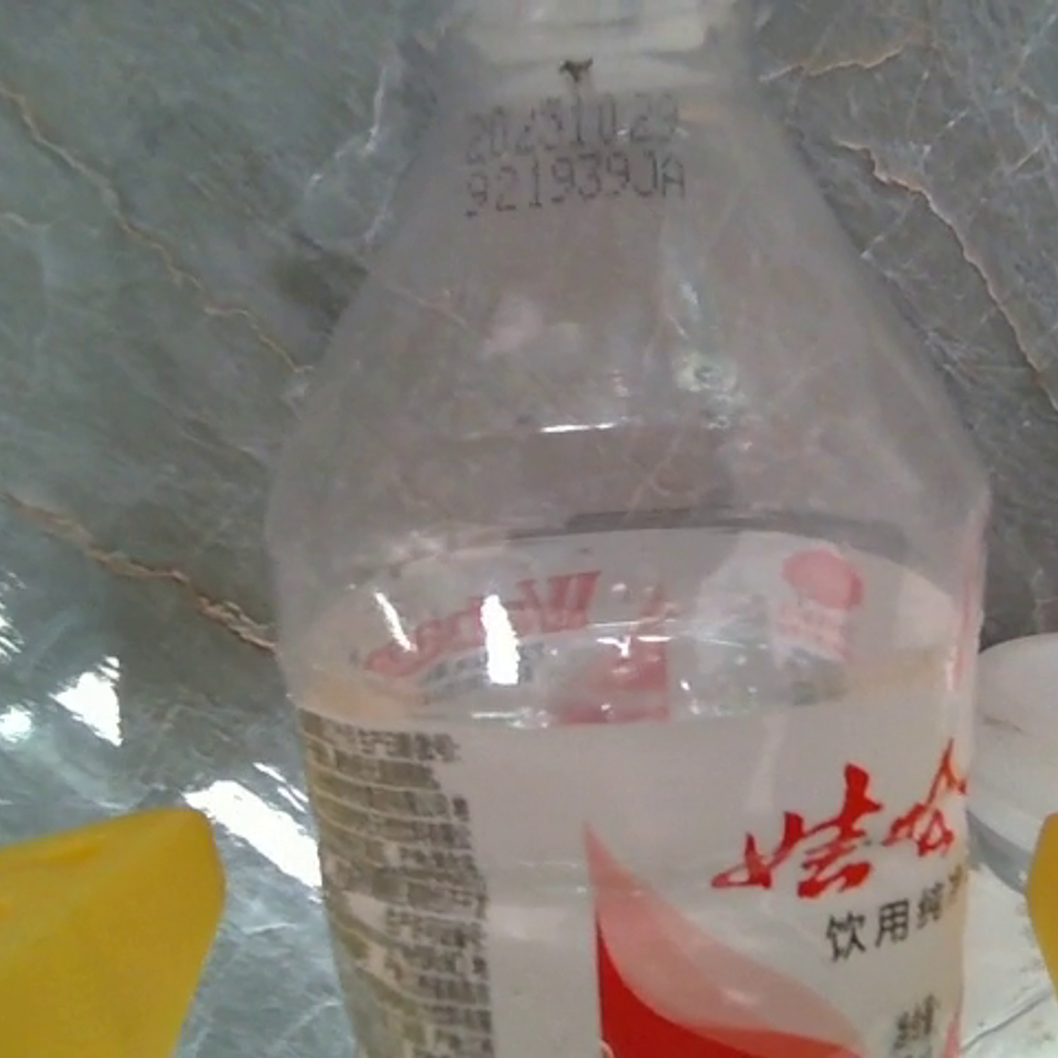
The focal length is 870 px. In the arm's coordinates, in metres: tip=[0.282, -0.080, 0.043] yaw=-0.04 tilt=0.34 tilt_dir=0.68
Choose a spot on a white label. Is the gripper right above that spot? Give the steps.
White label: pixel (677, 869)
Where the gripper would land: (621, 851)
Offset right in the picture ≈ -0.003 m
Offset up in the picture ≈ 0.015 m, ignoring height (the point only appears below the landing spot because of the viewpoint)
Picture right, in the arm's axes = (cos(yaw), sin(yaw)) = (cos(-0.04), sin(-0.04)) = (0.999, -0.040)
Picture up, in the arm's axes = (-sin(yaw), cos(yaw)) = (0.040, 0.999)
Move = offset right · picture right + offset up · picture up = -0.003 · (0.999, -0.040) + 0.015 · (0.040, 0.999) = (-0.002, 0.015) m
Goal = tip + move = (0.282, -0.080) + (-0.002, 0.015) = (0.280, -0.065) m
Length of the move = √((-0.002)² + 0.015²) = 0.015 m
Lined up (within 0.02 m)? 0.015 < 0.02, so yes
